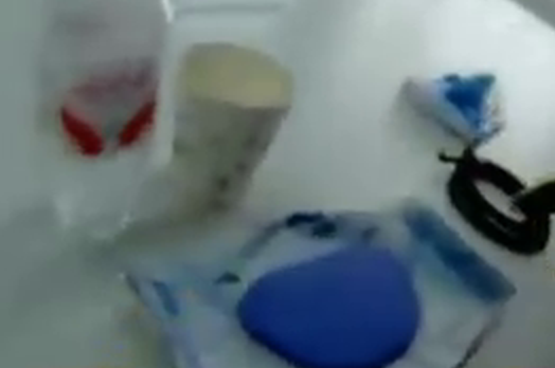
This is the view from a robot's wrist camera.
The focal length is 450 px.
For a two-finger grasp, how wide is the paper cup at column 215, row 157, in inches? Answer in a sentence.
The breadth of the paper cup at column 215, row 157 is about 2.1 inches.
distance camera the paper cup at column 215, row 157
Give it in inches. Answer in a sentence.
The paper cup at column 215, row 157 lies at roughly 9.5 inches from the camera.
How long would the paper cup at column 215, row 157 be if I held it up to a ruler, in inches? Answer in a sentence.
The real-world length of the paper cup at column 215, row 157 comes to approximately 3.9 inches.
